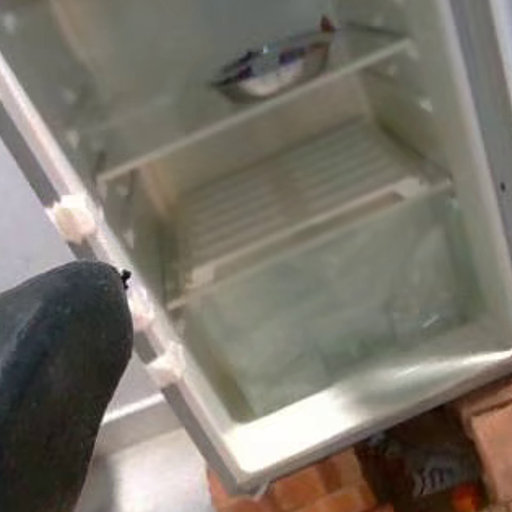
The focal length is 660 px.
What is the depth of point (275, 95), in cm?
71.1
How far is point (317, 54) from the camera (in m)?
0.697
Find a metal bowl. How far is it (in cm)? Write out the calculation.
Location: (273, 69)
Opposite edges: (220, 91), (330, 44)
Span in the image = sqrt((330 - 220)^2 + (91 - 44)^2) = 120 px
Actual span ≈ 13.0 cm
Distance = focal length * actual span / span in the image = 660 * 13.0 / 120 = 71.5 cm
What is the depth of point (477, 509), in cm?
94.6
